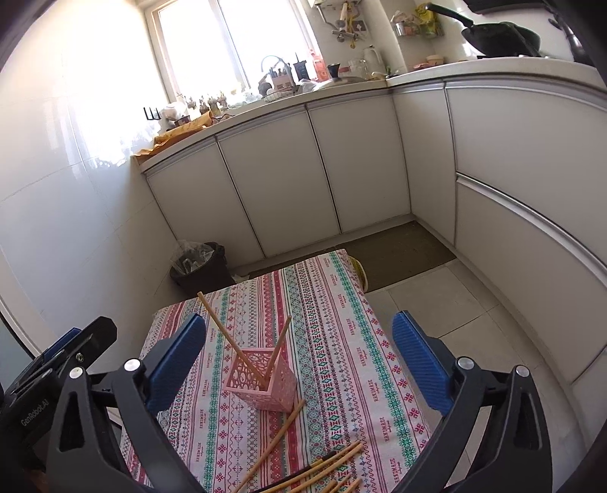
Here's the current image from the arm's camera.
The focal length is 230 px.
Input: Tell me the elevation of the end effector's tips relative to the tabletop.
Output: Around 267 millimeters
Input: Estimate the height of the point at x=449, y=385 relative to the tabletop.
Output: Around 283 millimeters
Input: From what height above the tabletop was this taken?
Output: Around 366 millimeters
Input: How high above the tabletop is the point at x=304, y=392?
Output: Around 0 millimeters
